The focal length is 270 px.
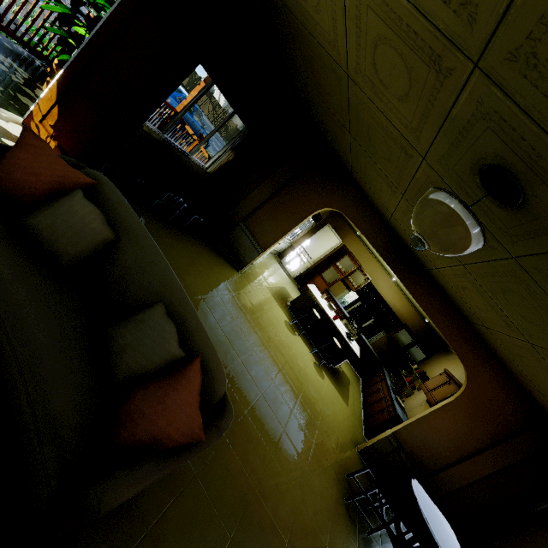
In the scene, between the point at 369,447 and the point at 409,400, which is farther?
the point at 409,400

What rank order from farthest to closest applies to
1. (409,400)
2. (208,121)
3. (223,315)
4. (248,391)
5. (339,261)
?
(208,121), (339,261), (409,400), (223,315), (248,391)

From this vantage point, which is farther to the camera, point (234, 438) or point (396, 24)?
point (234, 438)

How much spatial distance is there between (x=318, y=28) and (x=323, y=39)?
9cm

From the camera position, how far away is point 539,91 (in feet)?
3.55

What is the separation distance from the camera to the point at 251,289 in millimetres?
5676

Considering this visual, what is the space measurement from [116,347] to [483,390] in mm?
5379

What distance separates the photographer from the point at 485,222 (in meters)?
2.03

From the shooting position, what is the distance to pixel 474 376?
4.47 meters

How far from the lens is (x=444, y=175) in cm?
210

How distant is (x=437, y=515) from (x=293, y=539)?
2835 millimetres

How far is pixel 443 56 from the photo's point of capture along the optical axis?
1372 mm

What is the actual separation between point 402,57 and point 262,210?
407 cm

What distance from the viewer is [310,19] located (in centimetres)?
231

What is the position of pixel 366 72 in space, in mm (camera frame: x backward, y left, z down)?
(-2102, -706, -1547)

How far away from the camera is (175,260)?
3828 millimetres

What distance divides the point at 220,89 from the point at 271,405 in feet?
14.5

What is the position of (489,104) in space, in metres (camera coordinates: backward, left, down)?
(-1.33, -1.04, -0.82)

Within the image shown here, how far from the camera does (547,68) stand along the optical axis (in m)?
1.00

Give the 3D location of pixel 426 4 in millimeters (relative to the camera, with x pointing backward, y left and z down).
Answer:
(-1261, -703, -1239)

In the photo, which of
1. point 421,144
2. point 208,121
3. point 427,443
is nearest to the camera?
point 421,144

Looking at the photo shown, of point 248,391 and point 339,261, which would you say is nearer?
point 248,391

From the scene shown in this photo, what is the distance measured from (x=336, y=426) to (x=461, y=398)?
213cm
